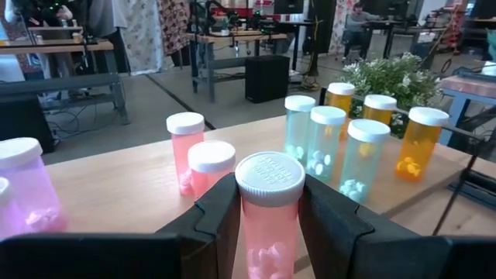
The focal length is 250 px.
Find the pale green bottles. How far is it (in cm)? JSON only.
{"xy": [325, 139], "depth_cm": 20.2}
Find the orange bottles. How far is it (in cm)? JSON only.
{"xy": [419, 143], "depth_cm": 20.9}
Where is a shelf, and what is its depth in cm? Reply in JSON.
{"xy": [139, 174], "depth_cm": 22.7}
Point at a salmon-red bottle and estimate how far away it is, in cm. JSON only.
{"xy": [268, 209], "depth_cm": 9.3}
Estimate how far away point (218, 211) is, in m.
0.07
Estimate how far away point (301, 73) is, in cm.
428.7
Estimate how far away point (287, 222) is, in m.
0.10
